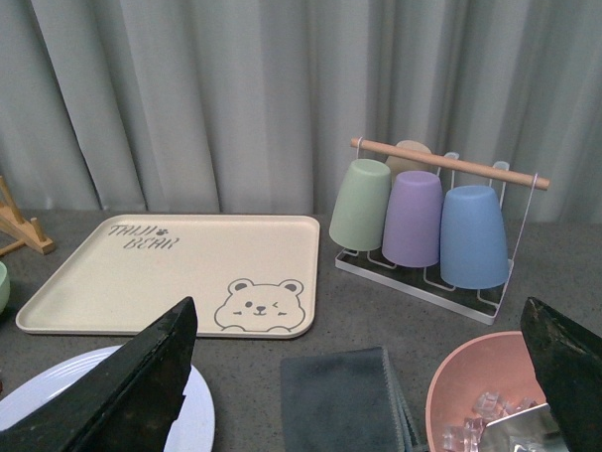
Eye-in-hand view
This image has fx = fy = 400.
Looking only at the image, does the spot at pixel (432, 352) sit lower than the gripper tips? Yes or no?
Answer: Yes.
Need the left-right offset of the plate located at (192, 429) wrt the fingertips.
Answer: Left 0.122 m.
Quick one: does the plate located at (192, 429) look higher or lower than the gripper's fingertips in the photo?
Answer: Lower.
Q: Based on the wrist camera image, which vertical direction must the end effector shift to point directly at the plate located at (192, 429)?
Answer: Down.
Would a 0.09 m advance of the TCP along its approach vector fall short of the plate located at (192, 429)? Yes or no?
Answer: Yes.
